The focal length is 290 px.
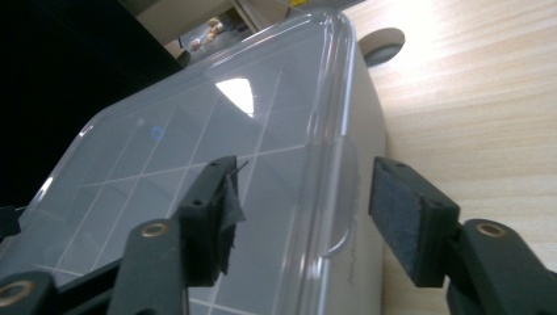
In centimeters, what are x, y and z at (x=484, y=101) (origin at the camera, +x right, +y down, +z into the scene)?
(12.7, -3.4, 17.5)

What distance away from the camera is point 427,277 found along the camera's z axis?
0.076 metres

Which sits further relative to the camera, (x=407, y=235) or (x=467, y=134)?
(x=467, y=134)

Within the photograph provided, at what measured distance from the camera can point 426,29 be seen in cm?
23.2

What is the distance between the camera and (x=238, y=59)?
231 millimetres

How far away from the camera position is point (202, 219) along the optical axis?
0.235ft

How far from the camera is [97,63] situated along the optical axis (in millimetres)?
1044

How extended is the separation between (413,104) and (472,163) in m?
0.060

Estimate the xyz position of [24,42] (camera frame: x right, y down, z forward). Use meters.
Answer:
(-0.895, -0.405, 1.002)

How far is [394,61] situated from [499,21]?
0.071m

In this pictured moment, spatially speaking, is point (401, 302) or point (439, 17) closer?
point (401, 302)

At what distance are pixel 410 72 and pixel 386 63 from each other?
0.083ft

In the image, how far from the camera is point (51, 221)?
28.3 centimetres

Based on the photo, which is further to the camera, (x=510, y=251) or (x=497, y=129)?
(x=497, y=129)

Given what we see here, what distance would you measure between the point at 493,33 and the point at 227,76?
19.5 centimetres

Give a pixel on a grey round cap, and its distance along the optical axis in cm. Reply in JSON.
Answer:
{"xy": [382, 43], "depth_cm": 26.6}

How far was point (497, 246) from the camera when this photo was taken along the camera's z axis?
2.43 inches

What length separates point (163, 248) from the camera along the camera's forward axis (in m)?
0.064
